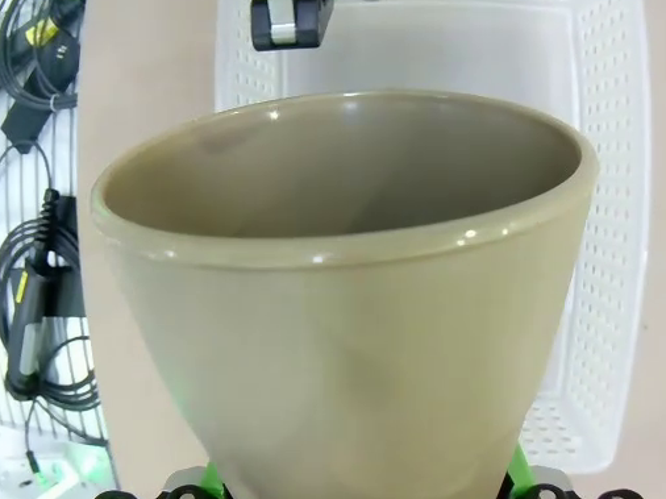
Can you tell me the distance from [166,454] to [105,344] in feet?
0.330

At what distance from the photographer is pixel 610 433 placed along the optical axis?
0.217 metres

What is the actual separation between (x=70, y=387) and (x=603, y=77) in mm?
625

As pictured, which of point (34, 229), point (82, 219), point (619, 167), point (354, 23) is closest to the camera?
point (619, 167)

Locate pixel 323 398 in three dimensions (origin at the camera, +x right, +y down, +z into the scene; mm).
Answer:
(-1, 20, 62)

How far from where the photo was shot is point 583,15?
245mm

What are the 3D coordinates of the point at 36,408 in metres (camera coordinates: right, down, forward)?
(-0.406, 0.204, 0.539)

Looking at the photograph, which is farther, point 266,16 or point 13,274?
point 13,274

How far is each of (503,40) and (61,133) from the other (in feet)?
1.561

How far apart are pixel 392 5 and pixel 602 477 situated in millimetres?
368

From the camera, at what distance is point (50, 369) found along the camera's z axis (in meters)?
0.531

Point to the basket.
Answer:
(602, 219)

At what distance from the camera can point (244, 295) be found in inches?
2.27

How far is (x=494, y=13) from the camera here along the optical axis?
0.907 feet

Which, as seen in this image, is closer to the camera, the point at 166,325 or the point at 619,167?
the point at 166,325

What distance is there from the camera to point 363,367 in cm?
6.0

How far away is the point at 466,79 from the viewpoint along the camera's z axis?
0.932ft

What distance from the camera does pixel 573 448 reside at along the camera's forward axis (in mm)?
237
